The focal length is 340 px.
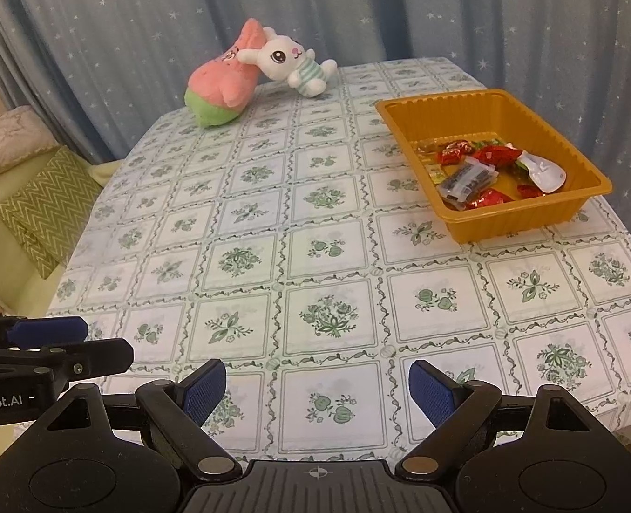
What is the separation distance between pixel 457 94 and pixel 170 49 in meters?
0.92

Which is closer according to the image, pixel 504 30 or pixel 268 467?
pixel 268 467

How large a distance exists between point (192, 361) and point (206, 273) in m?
0.11

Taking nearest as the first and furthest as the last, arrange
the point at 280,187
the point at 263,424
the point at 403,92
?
the point at 263,424 → the point at 280,187 → the point at 403,92

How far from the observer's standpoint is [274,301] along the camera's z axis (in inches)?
13.62

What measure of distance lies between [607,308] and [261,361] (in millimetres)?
340

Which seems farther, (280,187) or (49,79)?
(49,79)

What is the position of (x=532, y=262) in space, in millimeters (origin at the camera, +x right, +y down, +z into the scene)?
(220, 2, 306)

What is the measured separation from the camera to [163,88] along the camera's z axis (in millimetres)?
1034

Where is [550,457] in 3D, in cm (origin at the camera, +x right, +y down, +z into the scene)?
(4.6, 3.8, 4.8)

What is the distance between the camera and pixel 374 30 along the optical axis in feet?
2.39

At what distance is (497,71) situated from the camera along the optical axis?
0.80m

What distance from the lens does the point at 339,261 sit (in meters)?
0.36

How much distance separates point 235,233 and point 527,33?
90.6 cm

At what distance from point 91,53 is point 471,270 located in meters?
1.43

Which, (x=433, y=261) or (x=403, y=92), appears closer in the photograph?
(x=433, y=261)

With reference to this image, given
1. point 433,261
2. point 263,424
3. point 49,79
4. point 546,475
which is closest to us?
point 546,475

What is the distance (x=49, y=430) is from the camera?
5.3cm

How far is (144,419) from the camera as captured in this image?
3.01 inches

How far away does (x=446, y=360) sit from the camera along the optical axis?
10.35 inches

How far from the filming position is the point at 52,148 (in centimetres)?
111.7

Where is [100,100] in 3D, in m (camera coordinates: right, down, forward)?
(-0.879, -0.657, 1.133)

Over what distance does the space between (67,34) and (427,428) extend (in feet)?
5.24
